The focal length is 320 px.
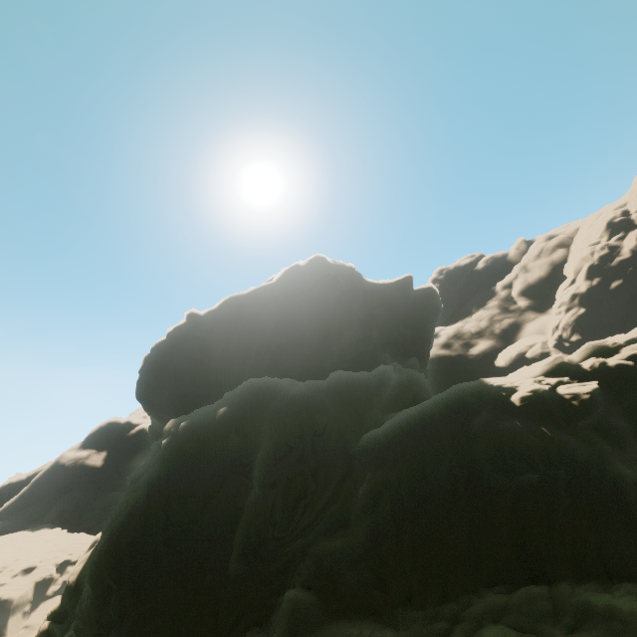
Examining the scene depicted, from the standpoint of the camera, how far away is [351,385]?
26.3 m

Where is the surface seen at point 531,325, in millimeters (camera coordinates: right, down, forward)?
(50022, 1749, 74625)

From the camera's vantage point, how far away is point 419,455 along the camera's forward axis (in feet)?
62.8

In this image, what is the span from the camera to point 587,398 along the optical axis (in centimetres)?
1659

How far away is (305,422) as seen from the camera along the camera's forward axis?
21328 millimetres

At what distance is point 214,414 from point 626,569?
69.7ft

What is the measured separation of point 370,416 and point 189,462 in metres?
13.9

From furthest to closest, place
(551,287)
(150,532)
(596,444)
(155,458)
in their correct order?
(551,287), (155,458), (150,532), (596,444)

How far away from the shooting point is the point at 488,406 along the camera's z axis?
1880 cm

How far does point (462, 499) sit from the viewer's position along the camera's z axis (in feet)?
55.9

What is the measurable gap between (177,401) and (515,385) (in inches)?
1553

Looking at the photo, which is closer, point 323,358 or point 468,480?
point 468,480

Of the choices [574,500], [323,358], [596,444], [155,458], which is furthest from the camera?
[323,358]

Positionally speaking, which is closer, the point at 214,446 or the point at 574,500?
the point at 574,500

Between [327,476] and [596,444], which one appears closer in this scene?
[596,444]

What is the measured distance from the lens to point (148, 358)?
47844 mm

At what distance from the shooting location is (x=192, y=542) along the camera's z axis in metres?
19.2

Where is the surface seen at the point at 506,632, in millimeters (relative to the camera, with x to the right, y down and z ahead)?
(6760, 11315, 11477)

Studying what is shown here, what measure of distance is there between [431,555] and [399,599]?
2456 mm

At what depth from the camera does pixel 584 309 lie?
192ft

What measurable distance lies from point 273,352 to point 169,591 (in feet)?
76.4

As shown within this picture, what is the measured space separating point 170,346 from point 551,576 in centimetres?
4649

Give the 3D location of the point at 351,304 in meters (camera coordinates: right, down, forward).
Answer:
(4.83, -2.09, 46.09)
